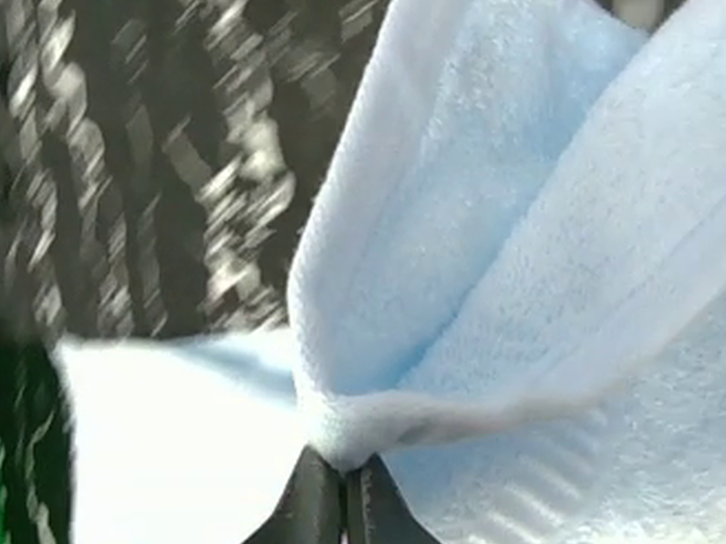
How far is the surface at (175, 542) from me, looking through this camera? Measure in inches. Approx. 19.6in
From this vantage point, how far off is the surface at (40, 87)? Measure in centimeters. Approx. 55.7cm
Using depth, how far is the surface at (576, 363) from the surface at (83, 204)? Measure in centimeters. Approx. 43.1cm
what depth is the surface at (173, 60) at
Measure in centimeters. Approx. 48.9cm
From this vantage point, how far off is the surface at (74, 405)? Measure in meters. Approx. 0.550m
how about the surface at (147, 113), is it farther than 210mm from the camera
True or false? True
